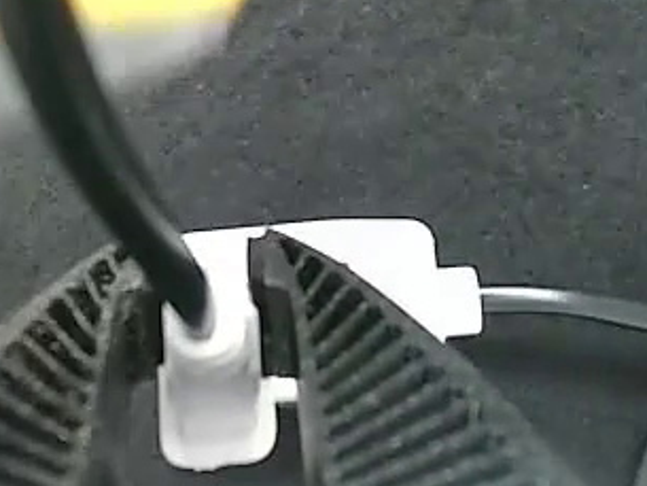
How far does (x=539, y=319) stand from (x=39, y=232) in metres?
0.10

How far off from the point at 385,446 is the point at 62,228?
0.11 metres

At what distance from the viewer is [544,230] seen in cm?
19.0

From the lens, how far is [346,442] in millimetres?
96

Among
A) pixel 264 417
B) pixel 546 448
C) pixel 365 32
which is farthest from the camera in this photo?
pixel 365 32

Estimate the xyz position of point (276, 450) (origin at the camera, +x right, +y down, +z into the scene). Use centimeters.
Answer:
(-0.9, 3.8, 18.1)

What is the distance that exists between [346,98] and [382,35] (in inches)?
0.64

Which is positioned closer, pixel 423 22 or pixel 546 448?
pixel 546 448

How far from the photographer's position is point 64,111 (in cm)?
7.2

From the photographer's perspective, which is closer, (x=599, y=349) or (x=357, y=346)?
(x=357, y=346)

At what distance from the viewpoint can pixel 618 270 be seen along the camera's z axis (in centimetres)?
18.8

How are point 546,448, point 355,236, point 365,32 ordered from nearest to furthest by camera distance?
1. point 546,448
2. point 355,236
3. point 365,32

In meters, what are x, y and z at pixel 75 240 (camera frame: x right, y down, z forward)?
(-0.049, 0.000, 0.189)

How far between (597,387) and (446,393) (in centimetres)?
9.0

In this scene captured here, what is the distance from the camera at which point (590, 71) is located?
0.20 metres

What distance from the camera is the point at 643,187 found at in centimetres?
19.2

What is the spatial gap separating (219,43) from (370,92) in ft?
0.11

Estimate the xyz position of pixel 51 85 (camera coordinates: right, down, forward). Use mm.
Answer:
(-20, -11, 69)

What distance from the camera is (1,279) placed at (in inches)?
7.35

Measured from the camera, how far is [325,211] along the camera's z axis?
0.625 ft

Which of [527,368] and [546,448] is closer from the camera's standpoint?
[546,448]

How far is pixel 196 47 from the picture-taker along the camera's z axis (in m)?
0.20

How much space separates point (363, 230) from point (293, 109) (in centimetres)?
3.2
